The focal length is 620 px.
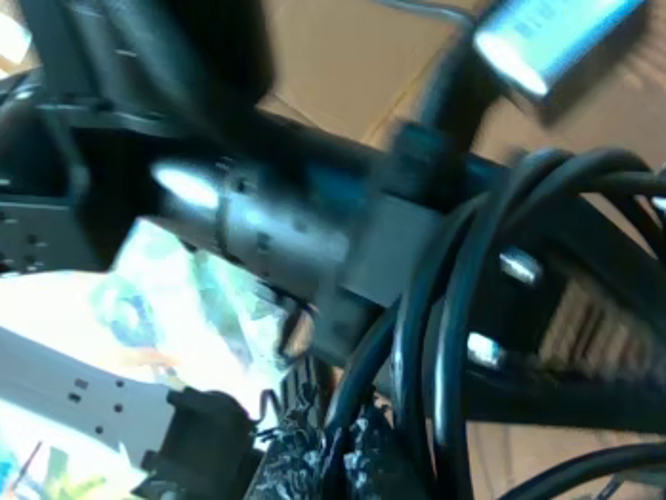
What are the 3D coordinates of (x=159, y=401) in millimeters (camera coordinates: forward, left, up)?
(435, 122, -107)

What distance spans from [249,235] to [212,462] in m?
0.303

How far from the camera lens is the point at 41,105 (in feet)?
0.613

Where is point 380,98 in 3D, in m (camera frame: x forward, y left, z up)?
(0.907, -0.070, 0.223)

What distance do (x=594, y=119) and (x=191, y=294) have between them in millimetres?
748

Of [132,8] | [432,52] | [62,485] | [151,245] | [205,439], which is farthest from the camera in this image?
[62,485]

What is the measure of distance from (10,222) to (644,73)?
466 mm

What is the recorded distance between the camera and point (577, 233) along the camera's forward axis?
0.454ft

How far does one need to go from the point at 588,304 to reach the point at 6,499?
139.0cm

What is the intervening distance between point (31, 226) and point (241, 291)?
88.4 cm

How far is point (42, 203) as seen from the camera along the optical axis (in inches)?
7.44

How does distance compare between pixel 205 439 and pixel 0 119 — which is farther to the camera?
pixel 205 439

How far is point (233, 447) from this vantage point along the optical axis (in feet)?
1.499

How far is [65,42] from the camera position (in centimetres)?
16.3

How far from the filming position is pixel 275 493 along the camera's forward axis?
0.238 feet

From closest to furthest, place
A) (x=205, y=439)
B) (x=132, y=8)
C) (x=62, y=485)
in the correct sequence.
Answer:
(x=132, y=8) → (x=205, y=439) → (x=62, y=485)

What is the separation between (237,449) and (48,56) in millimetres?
352

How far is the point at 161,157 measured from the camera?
0.644 feet

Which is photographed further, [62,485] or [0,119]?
[62,485]

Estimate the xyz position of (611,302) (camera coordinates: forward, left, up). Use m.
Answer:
(0.142, -0.063, -0.012)

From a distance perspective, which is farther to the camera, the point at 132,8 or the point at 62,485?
the point at 62,485

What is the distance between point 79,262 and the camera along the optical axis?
0.204 meters

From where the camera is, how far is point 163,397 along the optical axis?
1.436 ft
